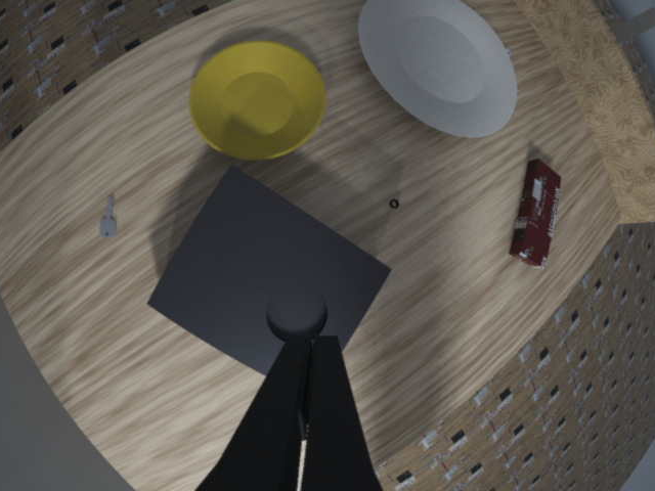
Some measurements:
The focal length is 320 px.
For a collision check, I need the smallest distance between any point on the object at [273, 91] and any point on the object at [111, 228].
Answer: About 11.5cm
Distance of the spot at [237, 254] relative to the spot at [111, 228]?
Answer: About 15.0cm
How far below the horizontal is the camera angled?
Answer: About 78 deg
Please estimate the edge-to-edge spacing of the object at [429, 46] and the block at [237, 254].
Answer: About 16.6cm
